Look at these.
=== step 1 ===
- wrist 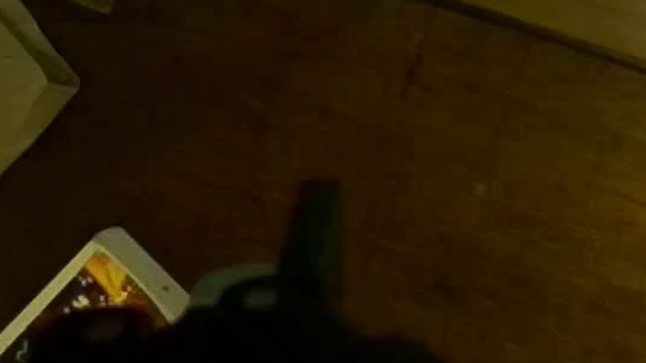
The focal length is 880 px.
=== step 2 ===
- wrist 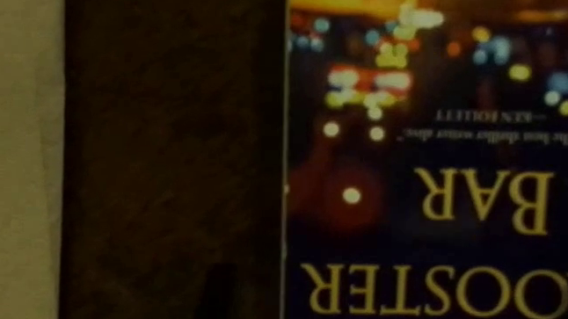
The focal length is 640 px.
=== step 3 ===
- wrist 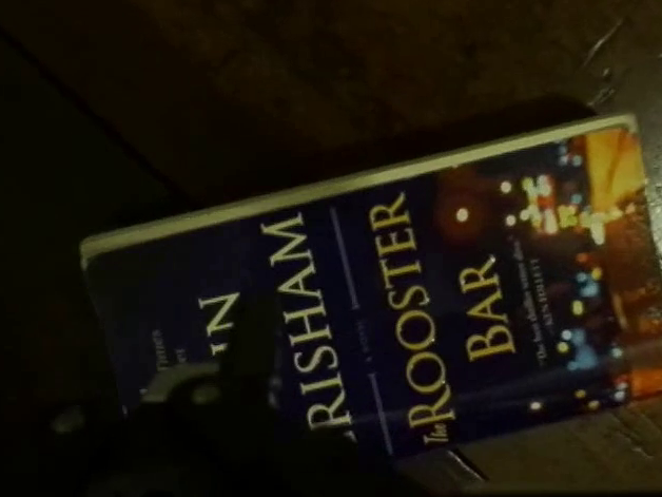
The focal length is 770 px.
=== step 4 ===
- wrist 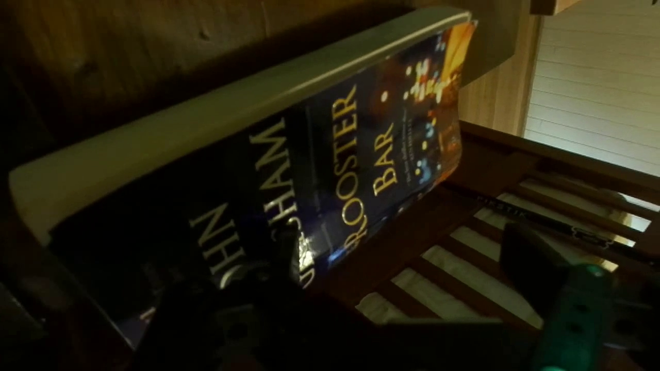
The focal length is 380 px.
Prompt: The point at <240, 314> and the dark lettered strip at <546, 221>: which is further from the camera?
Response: The dark lettered strip at <546, 221>.

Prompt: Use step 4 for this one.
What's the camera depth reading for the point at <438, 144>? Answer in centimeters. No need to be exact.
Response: 21 centimetres.

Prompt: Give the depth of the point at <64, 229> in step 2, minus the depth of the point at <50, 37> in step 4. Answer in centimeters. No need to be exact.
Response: 10 centimetres.

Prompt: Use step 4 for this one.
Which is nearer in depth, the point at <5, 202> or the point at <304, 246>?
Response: The point at <5, 202>.

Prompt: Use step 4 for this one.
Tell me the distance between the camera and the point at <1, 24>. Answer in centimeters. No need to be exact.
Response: 10 centimetres.

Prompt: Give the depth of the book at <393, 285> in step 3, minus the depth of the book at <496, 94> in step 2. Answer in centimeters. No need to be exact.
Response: 10 centimetres.

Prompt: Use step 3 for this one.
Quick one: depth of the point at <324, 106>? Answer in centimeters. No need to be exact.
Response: 28 centimetres.

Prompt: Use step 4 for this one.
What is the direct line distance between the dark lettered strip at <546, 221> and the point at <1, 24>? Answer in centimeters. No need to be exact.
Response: 99 centimetres.

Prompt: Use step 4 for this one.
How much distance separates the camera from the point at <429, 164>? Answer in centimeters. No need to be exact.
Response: 21 centimetres.

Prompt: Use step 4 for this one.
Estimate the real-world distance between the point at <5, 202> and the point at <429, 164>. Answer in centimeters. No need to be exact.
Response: 18 centimetres.

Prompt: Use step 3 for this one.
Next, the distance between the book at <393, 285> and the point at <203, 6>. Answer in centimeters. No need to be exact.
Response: 12 centimetres.

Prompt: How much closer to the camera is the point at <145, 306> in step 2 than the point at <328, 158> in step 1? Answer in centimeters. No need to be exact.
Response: 32 centimetres.

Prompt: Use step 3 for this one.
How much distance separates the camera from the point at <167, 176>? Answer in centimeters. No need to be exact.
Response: 28 centimetres.

